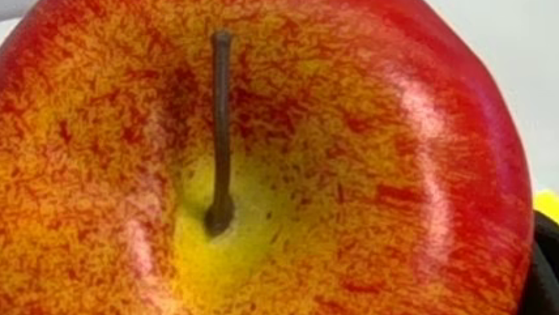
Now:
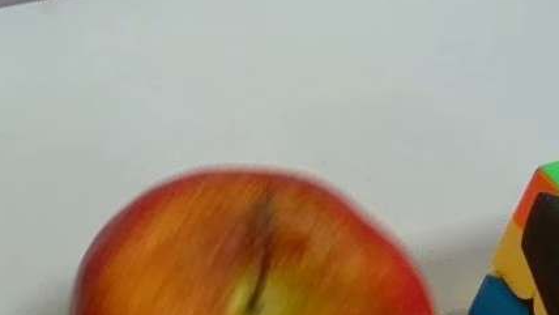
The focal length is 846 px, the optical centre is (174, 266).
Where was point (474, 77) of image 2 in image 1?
hidden
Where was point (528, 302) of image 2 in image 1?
hidden
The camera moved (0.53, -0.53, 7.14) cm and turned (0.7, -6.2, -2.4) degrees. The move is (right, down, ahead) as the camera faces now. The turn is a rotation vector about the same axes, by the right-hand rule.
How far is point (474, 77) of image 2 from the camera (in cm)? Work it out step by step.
In image 1: hidden, so can't triangulate
Estimated depth: about 33.1 cm
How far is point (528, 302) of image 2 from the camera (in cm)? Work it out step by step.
In image 1: hidden, so can't triangulate
Estimated depth: about 22.6 cm
